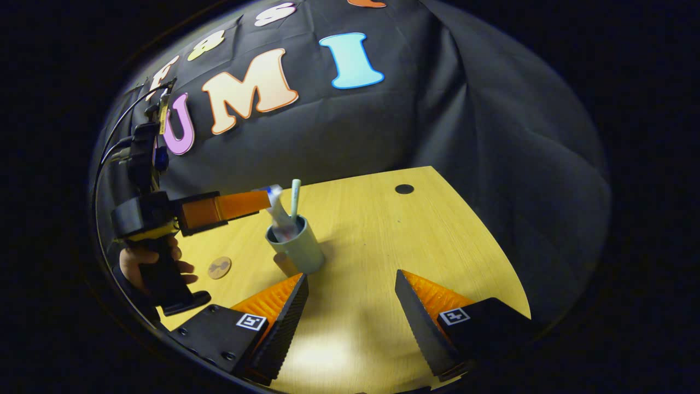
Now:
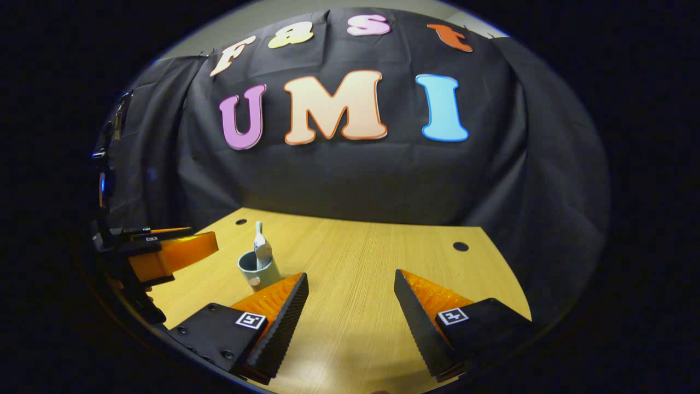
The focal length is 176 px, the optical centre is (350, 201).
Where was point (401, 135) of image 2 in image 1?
[312, 94]
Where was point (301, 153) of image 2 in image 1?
[229, 139]
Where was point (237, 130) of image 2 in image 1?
[175, 138]
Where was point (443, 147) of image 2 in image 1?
[358, 93]
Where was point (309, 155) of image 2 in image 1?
[237, 138]
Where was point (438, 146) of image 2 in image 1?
[353, 94]
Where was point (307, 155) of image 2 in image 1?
[235, 139]
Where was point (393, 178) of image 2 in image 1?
[317, 135]
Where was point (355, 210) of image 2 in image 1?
[294, 178]
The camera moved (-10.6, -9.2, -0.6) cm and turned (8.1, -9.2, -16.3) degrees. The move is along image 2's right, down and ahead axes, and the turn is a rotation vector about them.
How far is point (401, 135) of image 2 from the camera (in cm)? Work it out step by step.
Match in image 1: (312, 94)
Lens distortion: too large to triangulate
Depth ≈ 53.4 cm
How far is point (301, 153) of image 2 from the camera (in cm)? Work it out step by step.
Match in image 1: (229, 139)
Lens distortion: too large to triangulate
Depth ≈ 62.7 cm
